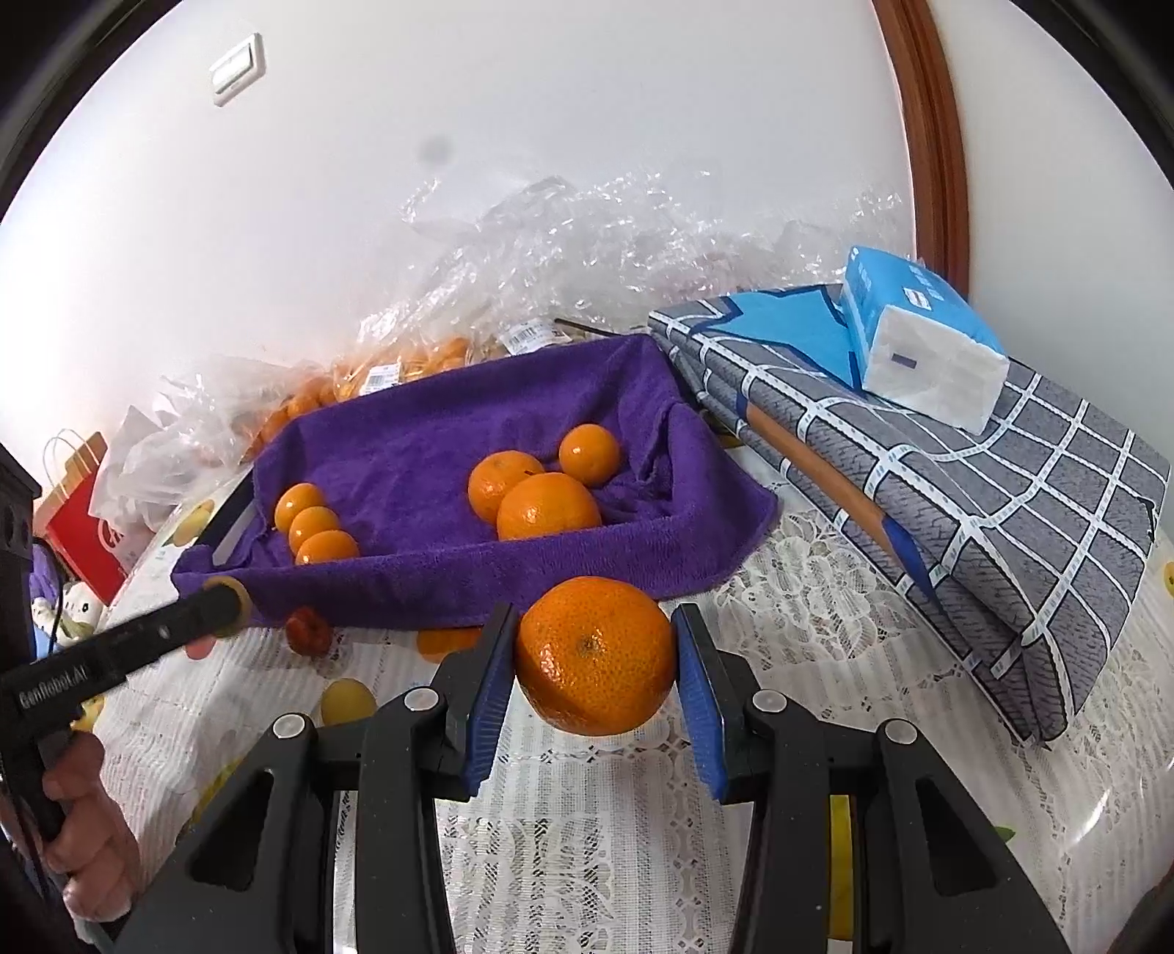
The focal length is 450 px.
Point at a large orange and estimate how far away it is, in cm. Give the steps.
Location: (503, 468)
Edges: (472, 508), (524, 453)
Apparent size = √((524 − 472)² + (508 − 453)²) = 76 px
True size ≈ 3.7 cm
Depth = focal length × true size / apparent size = 450 × 3.7 / 76 = 21.9 cm
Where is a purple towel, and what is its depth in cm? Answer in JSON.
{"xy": [389, 459], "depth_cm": 31.1}
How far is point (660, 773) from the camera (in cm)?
12.3
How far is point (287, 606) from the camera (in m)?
0.19
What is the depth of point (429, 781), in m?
0.06
